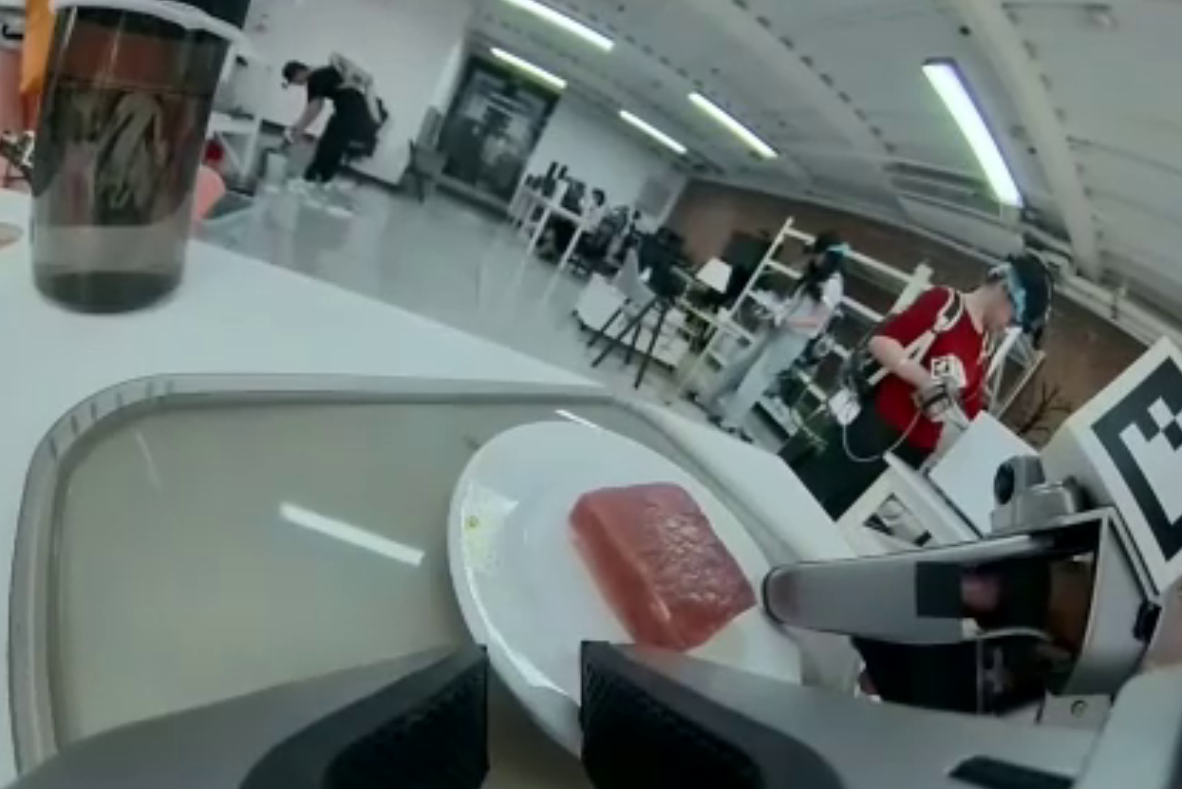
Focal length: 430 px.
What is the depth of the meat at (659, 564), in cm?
15.4
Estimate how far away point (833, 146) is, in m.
3.342
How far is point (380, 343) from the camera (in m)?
0.242
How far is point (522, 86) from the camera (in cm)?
447.5
